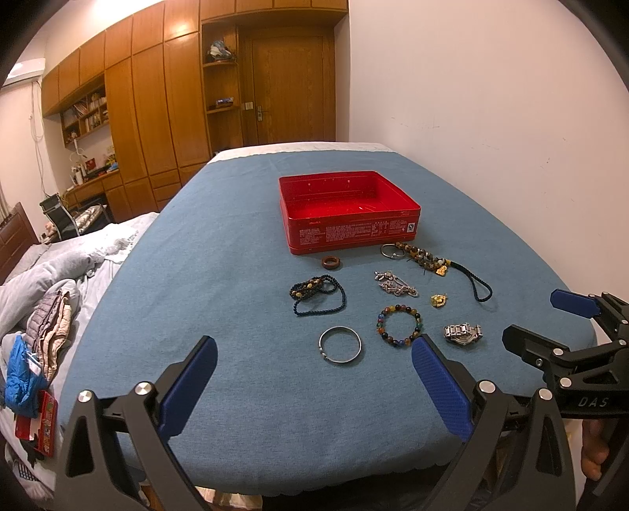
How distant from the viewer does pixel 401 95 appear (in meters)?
1.005

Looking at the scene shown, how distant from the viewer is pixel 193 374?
0.082 metres

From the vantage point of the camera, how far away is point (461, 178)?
75.2 centimetres

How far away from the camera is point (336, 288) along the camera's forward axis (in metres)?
0.344

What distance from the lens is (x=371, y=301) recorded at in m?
0.323

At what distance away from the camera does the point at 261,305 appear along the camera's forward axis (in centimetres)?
32.0

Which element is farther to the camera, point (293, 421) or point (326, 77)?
point (326, 77)

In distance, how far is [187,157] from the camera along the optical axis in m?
1.927

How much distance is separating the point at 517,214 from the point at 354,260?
1.876ft

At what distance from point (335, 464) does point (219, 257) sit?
1.198 feet

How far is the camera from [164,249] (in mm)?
442

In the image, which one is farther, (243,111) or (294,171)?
(243,111)

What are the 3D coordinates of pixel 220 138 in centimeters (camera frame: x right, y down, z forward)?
(-96.6, -132.6, 212.4)

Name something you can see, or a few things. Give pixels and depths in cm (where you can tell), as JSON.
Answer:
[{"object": "blue worktop", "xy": [235, 255], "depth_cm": 41.4}, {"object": "silver bangle", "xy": [339, 345]}]

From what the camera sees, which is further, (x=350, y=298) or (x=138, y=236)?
(x=138, y=236)

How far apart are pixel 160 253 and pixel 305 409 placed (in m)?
0.416

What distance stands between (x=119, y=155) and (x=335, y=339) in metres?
2.756

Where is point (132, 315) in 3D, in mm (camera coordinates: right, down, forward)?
(-288, 78, 299)
